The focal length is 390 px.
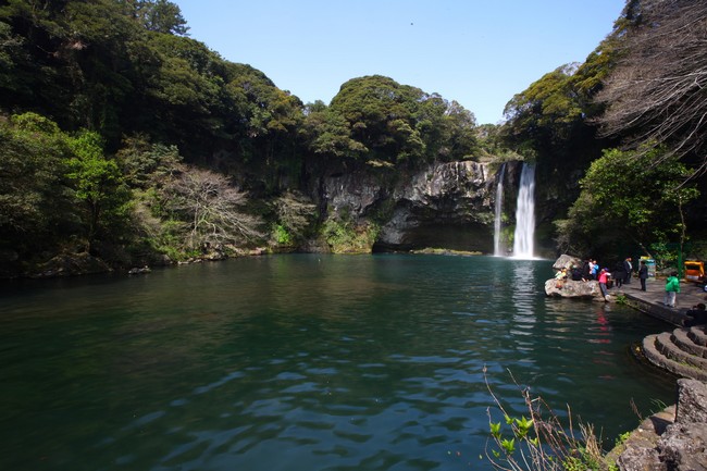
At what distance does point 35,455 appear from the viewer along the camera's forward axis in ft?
14.8

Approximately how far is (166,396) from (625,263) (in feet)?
63.3

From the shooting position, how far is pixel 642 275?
1506 centimetres

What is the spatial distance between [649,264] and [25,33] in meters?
42.1

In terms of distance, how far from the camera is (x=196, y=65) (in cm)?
4059

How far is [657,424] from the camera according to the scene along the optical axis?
4.42 m

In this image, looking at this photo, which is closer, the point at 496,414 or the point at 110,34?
the point at 496,414

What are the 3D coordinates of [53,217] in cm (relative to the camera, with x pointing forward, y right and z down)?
(1900, -1450, -89)

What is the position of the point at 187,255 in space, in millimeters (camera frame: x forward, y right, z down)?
(31844, -13453, 1588)

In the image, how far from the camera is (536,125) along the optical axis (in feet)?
118

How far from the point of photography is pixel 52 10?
1115 inches

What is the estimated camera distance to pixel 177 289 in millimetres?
16719

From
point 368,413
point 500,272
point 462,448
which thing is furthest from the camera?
point 500,272

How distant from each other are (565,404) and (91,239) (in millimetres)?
25895

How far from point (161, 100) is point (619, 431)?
133ft

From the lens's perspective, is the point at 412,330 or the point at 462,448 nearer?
the point at 462,448

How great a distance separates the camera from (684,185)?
16812 millimetres

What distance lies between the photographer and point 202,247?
3391 cm

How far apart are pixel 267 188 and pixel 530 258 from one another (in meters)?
29.6

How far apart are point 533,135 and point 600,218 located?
1886 cm

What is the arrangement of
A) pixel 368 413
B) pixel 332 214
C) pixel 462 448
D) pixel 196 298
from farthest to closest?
pixel 332 214 > pixel 196 298 > pixel 368 413 > pixel 462 448

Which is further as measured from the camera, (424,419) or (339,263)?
(339,263)

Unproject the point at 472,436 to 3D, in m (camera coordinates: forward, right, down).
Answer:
(4.99, 1.51, 2.56)
